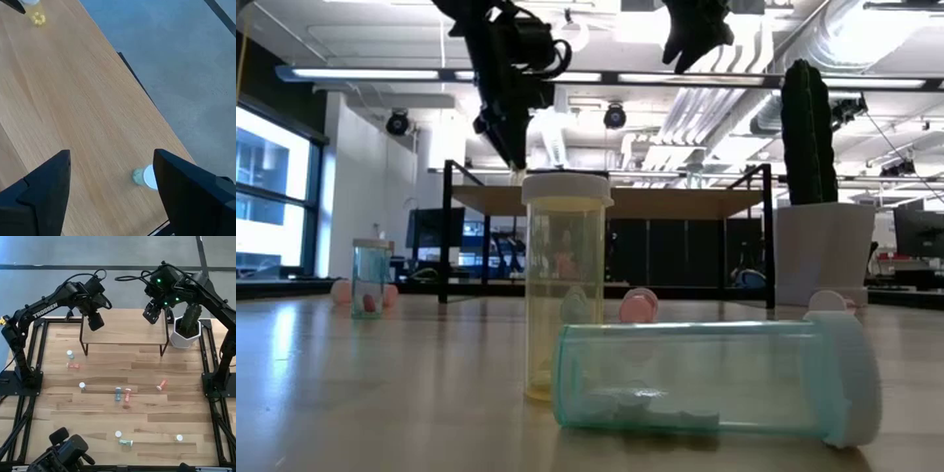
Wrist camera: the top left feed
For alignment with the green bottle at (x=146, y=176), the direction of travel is right.
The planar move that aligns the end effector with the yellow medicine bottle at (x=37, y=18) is 3.9 in to the left and 3.2 in up.
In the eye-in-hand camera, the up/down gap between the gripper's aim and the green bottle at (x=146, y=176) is 3.2 in down.
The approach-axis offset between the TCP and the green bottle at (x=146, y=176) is 4.0 in.
